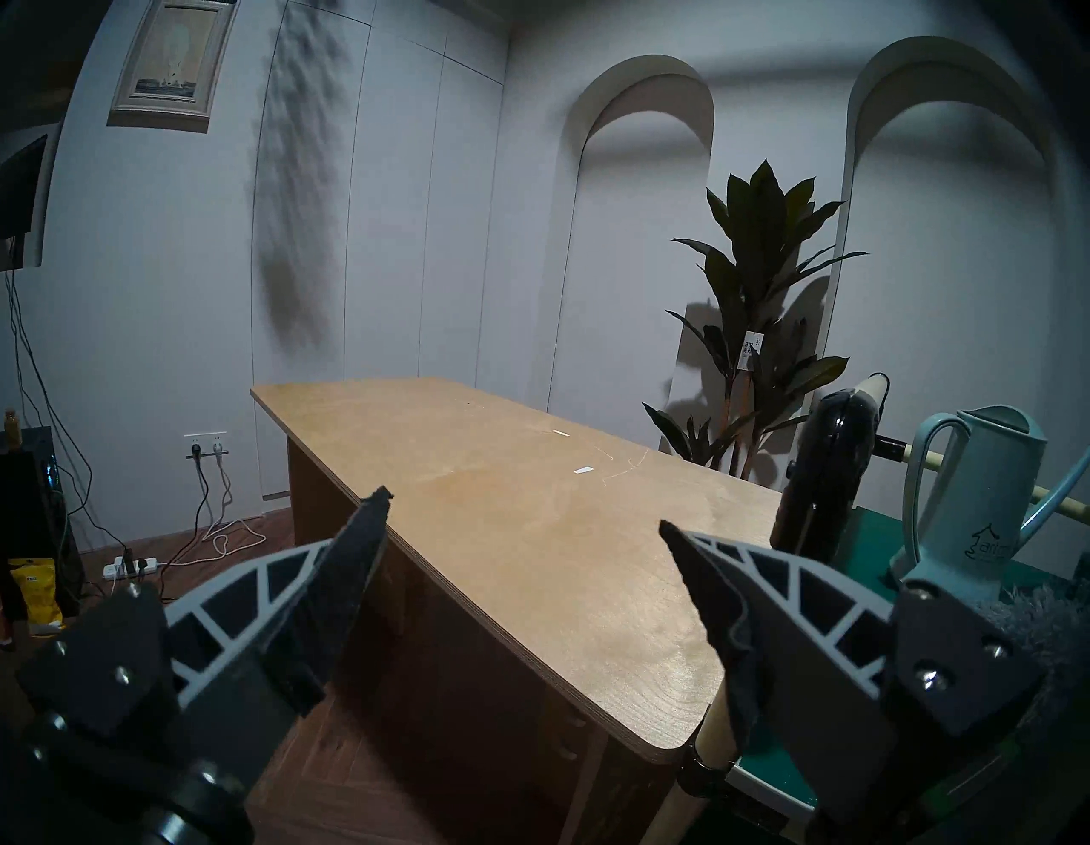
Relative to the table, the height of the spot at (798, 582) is 22 cm.
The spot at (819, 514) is 19 cm above the table.
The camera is 27 cm above the table.
